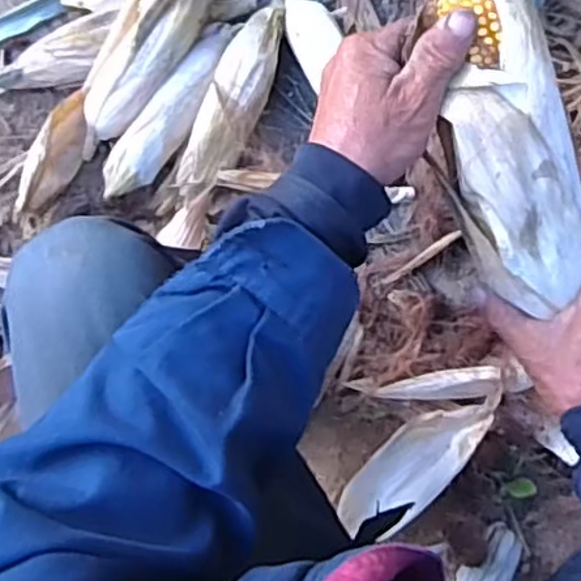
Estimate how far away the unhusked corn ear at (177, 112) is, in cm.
95.5
